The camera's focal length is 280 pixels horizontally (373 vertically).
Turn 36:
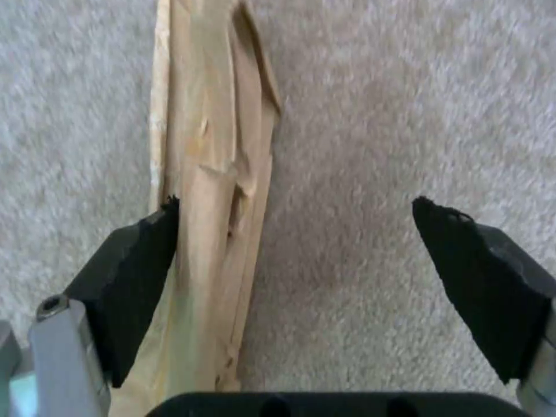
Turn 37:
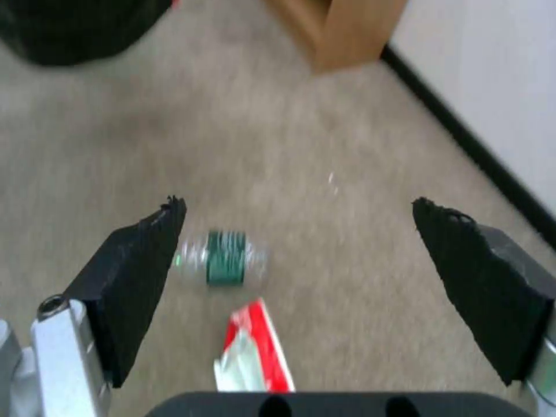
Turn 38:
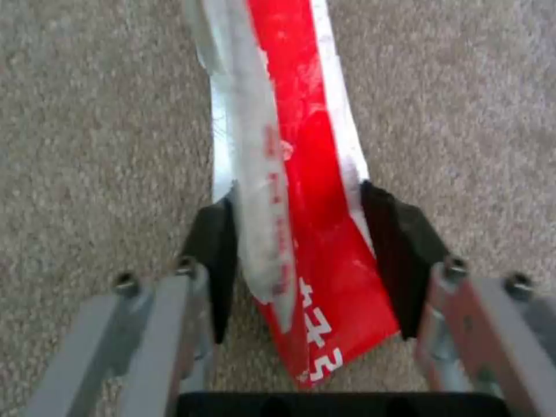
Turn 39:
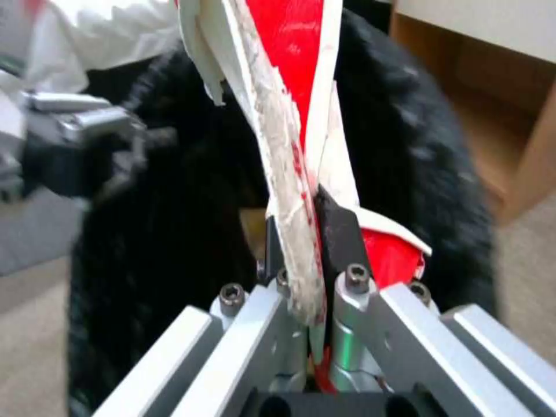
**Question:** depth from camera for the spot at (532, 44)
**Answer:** Around 50.0 cm

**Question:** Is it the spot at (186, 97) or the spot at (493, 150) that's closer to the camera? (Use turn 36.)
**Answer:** The spot at (186, 97)

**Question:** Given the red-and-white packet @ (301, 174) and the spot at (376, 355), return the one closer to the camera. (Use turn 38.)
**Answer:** The red-and-white packet @ (301, 174)

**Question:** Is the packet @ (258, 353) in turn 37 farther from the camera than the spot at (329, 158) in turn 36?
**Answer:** Yes

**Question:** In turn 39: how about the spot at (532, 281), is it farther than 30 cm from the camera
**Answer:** Yes

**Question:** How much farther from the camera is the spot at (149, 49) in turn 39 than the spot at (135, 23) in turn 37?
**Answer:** 23.7 cm

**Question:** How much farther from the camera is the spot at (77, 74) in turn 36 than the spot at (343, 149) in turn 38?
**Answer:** 3.2 cm

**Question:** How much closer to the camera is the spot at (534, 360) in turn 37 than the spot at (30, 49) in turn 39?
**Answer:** 38.9 cm

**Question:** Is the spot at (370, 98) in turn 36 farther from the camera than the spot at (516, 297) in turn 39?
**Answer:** No

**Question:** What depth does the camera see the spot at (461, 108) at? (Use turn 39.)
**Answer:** Around 80.9 cm

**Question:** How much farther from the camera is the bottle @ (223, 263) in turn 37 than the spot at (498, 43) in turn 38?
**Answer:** 24.1 cm

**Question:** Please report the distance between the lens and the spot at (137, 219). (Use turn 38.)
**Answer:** Around 12.9 cm

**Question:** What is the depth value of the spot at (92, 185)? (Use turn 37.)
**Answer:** Around 46.1 cm

